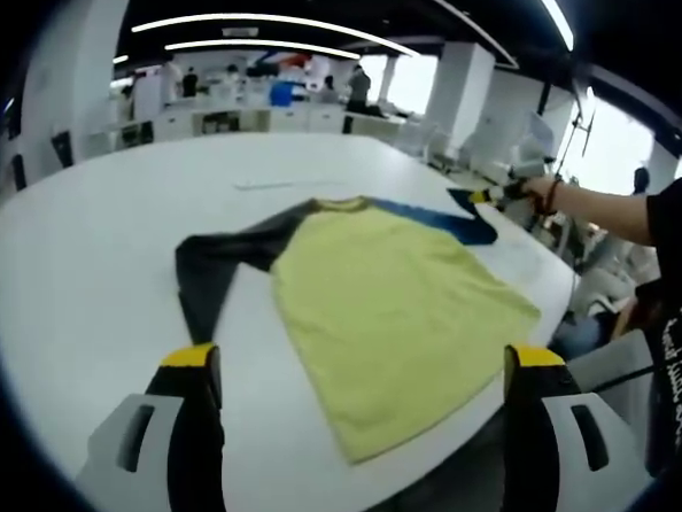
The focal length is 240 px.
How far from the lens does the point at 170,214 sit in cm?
38.8

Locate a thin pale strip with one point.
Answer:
(277,187)

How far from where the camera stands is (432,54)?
3.690 m

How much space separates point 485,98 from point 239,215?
198.96 inches

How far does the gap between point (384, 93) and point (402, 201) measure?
5.952m

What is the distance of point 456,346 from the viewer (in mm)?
264

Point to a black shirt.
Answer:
[679, 309]

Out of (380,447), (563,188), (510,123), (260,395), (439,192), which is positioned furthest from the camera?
(510,123)

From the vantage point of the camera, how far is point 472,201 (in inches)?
17.87

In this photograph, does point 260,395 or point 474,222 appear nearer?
point 260,395

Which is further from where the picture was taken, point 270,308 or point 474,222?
point 474,222

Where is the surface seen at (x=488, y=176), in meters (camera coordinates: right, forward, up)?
(2.937, 4.065, 1.590)

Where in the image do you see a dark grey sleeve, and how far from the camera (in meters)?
(214,263), 0.299 meters

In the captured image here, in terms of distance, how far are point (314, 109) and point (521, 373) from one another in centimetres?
262.2

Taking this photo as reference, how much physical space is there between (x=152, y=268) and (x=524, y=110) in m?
5.299

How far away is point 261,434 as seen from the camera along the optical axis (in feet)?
0.535

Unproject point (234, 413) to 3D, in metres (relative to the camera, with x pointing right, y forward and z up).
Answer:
(-0.099, 0.173, -0.143)

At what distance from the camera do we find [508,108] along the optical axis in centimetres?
326.5

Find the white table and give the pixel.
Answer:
[87,274]

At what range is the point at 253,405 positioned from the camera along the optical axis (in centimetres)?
18.4

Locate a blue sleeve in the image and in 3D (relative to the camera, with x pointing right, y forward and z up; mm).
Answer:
(443, 219), at (240, 532, 84)

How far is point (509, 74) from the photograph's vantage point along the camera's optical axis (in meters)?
2.937
